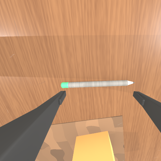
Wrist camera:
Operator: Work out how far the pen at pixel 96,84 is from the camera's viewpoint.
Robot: The z-distance from the camera to the pen at pixel 96,84 is 11.7 cm.
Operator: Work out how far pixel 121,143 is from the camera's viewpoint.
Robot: The z-distance from the camera to pixel 121,143 is 16.2 cm.
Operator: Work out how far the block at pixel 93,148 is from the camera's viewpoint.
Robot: The z-distance from the camera to the block at pixel 93,148 is 13.7 cm.
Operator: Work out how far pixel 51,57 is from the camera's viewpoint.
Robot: The z-distance from the camera to pixel 51,57 is 12.0 cm.
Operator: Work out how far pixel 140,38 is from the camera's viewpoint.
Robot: The z-distance from the camera to pixel 140,38 is 9.6 cm.
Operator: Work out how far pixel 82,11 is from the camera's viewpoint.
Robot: The z-distance from the camera to pixel 82,11 is 9.6 cm.
